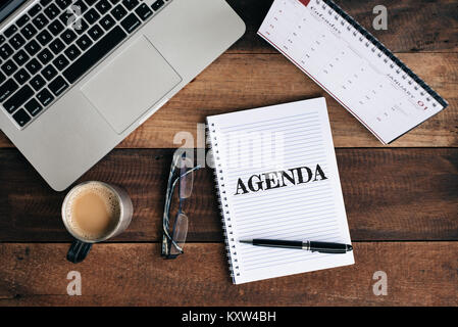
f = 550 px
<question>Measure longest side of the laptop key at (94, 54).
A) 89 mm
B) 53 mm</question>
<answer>A</answer>
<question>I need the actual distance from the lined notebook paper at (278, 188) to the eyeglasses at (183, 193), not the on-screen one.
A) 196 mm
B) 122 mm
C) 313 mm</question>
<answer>B</answer>
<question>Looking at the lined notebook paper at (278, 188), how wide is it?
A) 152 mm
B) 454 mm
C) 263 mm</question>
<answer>A</answer>
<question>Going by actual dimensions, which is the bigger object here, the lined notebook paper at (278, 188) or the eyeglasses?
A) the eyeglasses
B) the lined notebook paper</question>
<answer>B</answer>
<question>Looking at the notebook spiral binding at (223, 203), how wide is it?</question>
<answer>10 mm</answer>
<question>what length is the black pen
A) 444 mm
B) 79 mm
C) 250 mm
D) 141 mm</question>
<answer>D</answer>
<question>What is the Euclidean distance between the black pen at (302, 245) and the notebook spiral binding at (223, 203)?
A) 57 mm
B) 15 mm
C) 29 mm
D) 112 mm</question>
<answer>D</answer>
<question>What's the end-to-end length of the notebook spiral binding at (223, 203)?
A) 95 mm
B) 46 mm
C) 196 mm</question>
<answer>C</answer>
